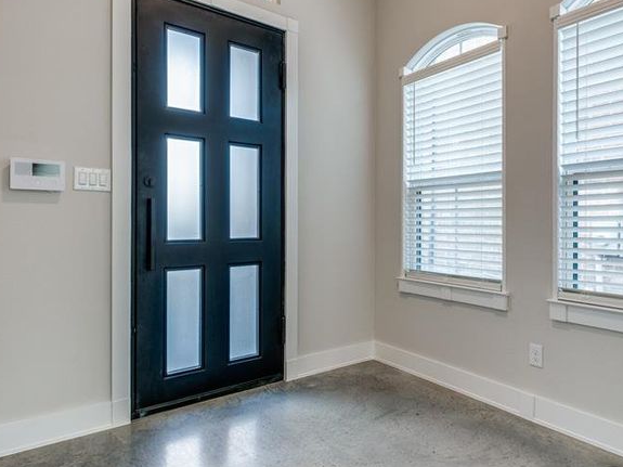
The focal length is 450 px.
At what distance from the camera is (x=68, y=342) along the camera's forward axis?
249cm

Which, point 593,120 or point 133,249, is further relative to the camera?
point 133,249

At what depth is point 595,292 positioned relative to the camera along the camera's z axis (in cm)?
212

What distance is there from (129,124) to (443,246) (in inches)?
80.9

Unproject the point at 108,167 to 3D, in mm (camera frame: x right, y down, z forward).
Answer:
(-1055, -354, 2550)

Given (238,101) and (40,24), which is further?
(238,101)

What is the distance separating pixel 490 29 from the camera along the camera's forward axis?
2.68 m

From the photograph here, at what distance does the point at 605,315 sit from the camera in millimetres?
2049

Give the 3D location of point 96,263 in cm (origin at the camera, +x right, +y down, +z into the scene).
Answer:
(-111, 16, 255)

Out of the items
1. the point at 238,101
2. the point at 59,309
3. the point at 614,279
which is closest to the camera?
the point at 614,279

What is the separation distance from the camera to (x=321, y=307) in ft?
11.0

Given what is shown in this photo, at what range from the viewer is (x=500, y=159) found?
2.60m

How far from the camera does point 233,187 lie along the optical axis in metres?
2.95

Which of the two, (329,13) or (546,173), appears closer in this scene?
(546,173)

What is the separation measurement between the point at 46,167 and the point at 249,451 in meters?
1.70

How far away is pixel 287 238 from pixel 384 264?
846 mm

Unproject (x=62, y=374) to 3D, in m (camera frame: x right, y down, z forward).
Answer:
(-1.23, 0.71, 2.48)

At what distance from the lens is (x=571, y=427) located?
220cm

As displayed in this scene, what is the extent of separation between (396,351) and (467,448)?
128cm

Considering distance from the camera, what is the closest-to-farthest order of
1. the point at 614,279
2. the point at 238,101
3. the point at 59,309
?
the point at 614,279 < the point at 59,309 < the point at 238,101

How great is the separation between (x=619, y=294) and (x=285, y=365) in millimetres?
2111

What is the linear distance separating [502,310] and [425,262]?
74 cm

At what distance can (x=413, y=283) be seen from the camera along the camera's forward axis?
3235 millimetres
